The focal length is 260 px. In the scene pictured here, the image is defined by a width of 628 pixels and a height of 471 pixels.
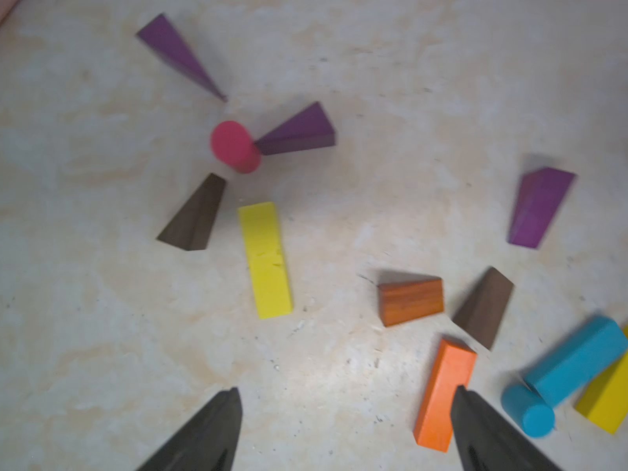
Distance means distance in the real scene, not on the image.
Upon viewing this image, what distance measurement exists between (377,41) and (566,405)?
1.150ft

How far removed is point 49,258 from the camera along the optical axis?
24.6cm

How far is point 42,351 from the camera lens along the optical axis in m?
0.247

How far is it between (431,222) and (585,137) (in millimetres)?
152

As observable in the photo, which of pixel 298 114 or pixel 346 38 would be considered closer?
pixel 298 114

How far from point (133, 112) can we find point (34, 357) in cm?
21.4

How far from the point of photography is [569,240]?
215 millimetres

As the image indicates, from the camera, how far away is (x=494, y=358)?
22.0 centimetres

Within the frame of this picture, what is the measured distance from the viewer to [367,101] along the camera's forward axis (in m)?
0.226

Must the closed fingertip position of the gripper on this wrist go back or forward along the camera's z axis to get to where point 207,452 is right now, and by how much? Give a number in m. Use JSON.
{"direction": "back", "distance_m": 0.021}

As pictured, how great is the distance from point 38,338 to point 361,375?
0.282 meters

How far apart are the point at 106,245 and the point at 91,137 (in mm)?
85

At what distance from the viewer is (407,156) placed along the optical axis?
0.733 feet

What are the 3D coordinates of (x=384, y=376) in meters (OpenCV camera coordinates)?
(0.064, 0.118, 0.226)

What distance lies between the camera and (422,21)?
0.222m

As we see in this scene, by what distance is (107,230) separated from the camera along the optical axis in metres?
0.242

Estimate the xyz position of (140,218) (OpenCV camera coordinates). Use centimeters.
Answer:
(-14.6, -1.3, 24.0)

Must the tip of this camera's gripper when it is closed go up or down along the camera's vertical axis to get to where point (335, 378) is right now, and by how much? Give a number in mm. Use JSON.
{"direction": "down", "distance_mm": 64}

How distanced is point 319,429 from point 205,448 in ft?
0.647

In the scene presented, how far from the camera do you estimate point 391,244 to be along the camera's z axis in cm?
22.5

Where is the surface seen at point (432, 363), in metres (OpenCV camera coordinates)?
(0.108, 0.108, 0.223)

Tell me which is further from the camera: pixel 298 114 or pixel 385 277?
pixel 385 277

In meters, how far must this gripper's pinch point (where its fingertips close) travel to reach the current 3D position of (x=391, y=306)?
0.125

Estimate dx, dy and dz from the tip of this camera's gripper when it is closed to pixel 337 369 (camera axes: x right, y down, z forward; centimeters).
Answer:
(1.2, 5.7, 13.7)
